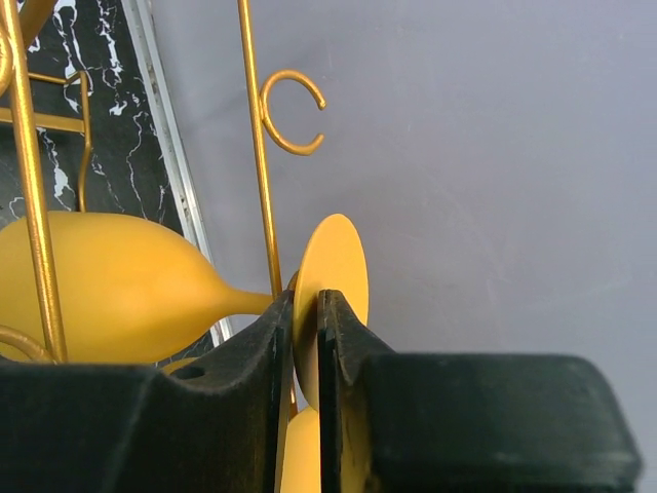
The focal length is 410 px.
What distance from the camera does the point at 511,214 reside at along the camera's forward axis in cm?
26.1

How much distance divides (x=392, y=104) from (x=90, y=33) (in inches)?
13.30

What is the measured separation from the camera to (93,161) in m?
0.412

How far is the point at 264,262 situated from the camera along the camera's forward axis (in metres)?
0.461

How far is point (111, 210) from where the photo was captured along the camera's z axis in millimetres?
421

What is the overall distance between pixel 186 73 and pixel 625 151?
17.89 inches

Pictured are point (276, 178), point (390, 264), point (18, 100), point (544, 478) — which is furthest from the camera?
point (276, 178)

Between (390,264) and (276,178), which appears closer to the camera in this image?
(390,264)

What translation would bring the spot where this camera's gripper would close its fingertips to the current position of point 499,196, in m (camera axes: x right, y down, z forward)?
(0.120, -0.052, 0.115)

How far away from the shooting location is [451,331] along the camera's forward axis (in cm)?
31.5

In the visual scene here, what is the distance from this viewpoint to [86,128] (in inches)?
14.28

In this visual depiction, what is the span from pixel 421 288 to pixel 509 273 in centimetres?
7.2

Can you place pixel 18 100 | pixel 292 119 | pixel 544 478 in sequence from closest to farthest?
pixel 544 478, pixel 18 100, pixel 292 119

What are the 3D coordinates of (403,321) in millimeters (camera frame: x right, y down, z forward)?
(64, 61, 345)

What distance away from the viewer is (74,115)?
1.316 feet

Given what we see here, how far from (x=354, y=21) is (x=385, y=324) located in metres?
0.250

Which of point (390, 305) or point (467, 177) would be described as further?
point (390, 305)

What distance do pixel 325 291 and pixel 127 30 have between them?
0.461 meters

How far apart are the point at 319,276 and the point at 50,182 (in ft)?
1.195

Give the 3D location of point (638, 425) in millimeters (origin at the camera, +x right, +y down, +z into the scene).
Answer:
(185, 105, 240)

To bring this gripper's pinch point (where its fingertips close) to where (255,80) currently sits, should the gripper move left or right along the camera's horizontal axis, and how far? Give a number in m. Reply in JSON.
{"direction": "left", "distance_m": 0.021}

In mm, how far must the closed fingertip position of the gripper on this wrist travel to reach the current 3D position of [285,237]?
278

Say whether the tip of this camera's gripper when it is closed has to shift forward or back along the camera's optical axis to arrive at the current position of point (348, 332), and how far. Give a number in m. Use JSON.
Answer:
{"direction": "back", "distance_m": 0.052}

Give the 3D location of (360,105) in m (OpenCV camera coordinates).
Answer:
(0.025, -0.116, 0.323)

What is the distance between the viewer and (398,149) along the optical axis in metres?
0.308

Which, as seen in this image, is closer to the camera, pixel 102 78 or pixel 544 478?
pixel 544 478

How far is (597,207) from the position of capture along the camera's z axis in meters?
0.228
